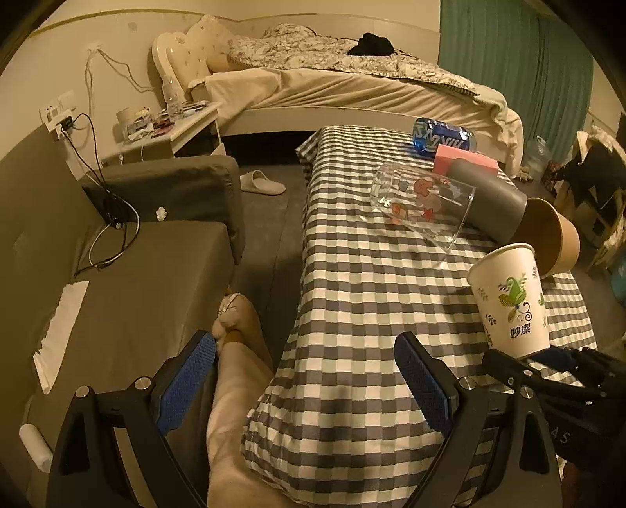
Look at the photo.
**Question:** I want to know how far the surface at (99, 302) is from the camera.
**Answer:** 42.0 centimetres

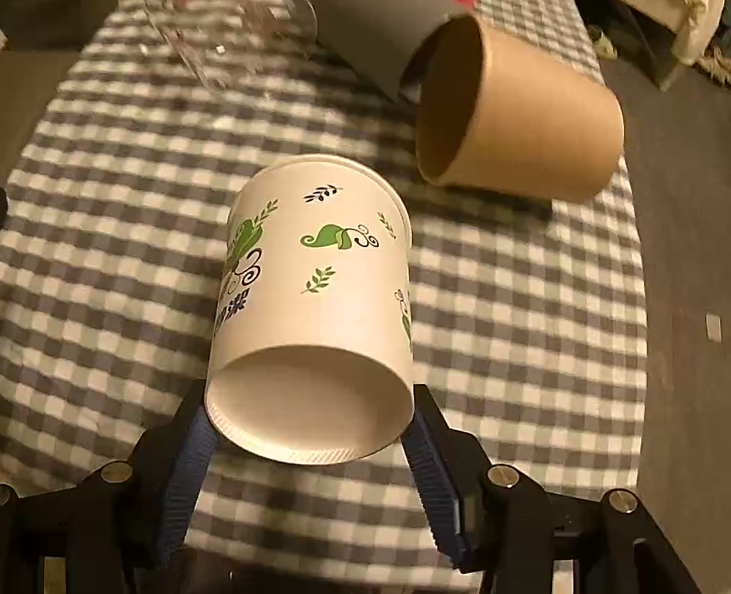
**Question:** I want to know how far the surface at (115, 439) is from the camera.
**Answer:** 16.1 centimetres

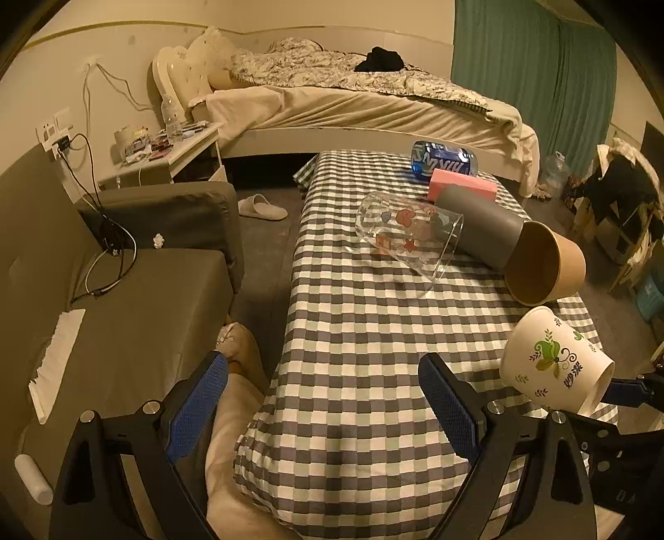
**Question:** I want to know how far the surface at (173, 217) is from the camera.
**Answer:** 55.8 centimetres

